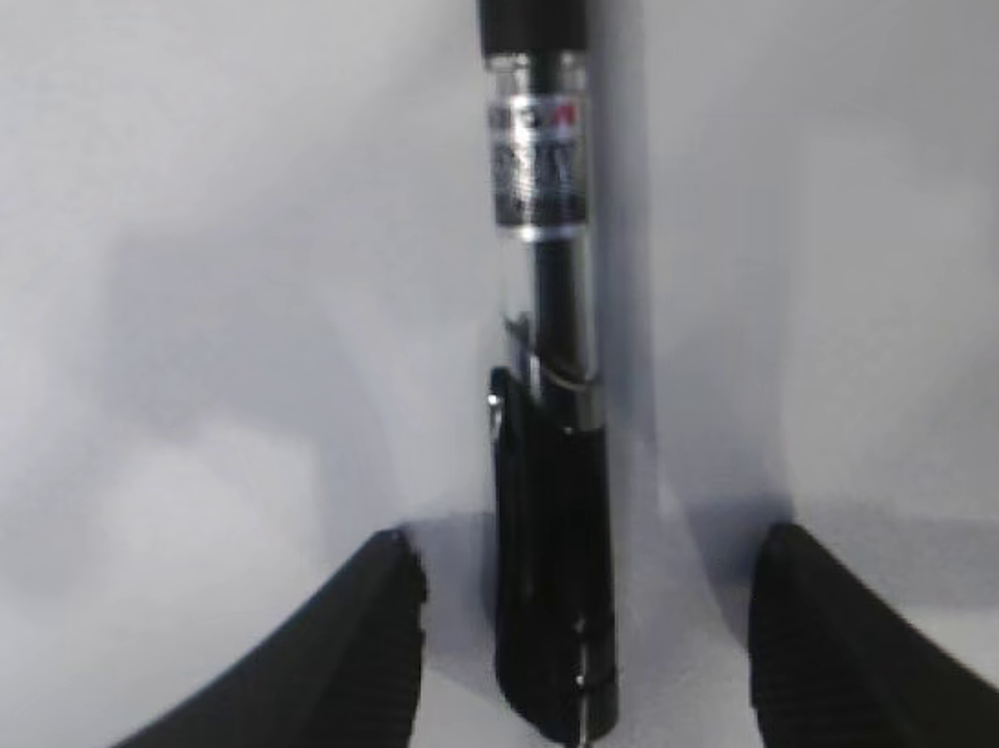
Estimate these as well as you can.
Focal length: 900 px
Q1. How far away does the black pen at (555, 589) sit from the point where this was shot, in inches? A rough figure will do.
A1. 4 in

